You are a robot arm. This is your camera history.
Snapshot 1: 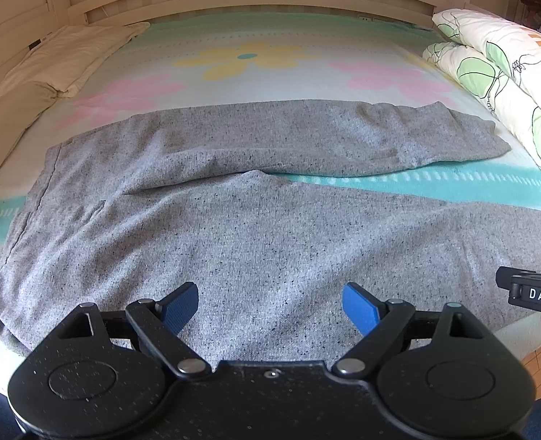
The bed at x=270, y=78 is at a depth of 496 mm.
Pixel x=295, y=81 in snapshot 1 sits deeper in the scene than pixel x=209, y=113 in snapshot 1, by 99 mm.
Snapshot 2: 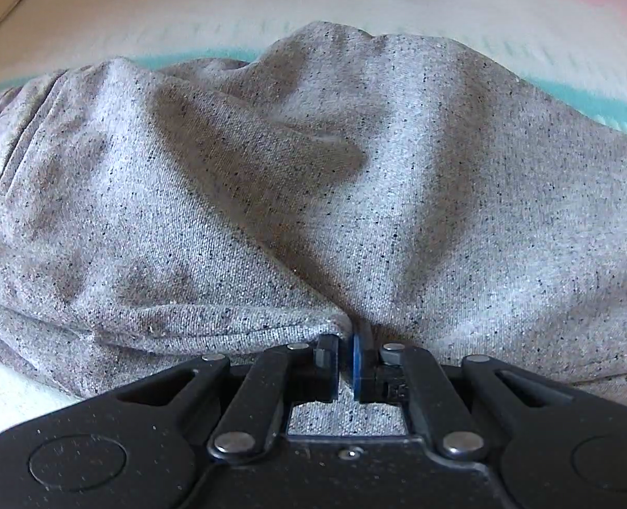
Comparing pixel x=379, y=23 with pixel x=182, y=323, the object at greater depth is pixel x=379, y=23.
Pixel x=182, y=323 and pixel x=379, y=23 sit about 263 mm from each other.
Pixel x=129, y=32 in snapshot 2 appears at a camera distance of 293 mm.
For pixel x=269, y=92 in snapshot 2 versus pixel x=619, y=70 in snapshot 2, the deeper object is pixel x=619, y=70 in snapshot 2.
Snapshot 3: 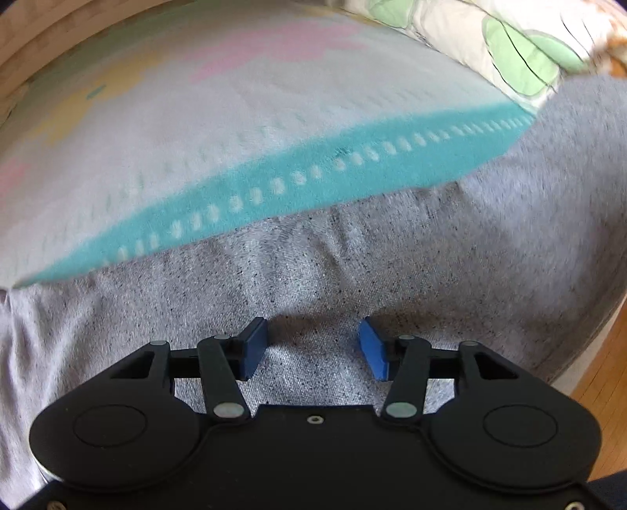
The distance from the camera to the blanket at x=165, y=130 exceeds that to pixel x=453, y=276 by 113 mm.
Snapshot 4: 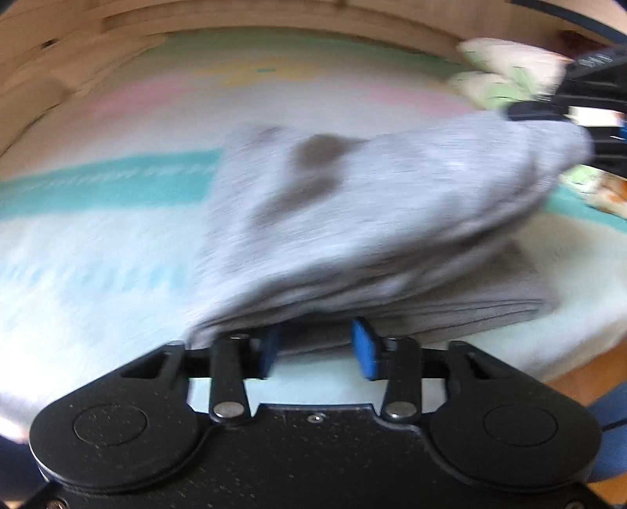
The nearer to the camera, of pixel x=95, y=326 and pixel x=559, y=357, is pixel x=95, y=326.
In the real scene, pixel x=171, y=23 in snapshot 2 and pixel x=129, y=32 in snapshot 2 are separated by 46 mm, point to point.
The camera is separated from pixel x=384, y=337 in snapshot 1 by 71 mm.
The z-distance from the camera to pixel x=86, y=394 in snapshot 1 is 42 mm.
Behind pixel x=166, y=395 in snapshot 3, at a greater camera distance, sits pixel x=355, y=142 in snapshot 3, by 198 mm.
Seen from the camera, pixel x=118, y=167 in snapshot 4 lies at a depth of 266 mm.
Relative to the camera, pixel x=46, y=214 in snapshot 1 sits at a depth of 261 mm.
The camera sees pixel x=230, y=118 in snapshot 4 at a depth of 366 mm.
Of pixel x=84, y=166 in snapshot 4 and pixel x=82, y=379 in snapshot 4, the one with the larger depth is pixel x=84, y=166 in snapshot 4.
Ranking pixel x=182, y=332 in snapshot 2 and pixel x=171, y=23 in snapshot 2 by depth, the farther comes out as pixel x=171, y=23 in snapshot 2.
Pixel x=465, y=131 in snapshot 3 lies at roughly 278 mm from the camera.
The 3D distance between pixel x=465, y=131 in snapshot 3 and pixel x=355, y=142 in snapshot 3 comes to 138 mm.
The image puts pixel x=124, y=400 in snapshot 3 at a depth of 56 mm.
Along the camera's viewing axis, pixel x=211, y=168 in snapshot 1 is 285 mm out.
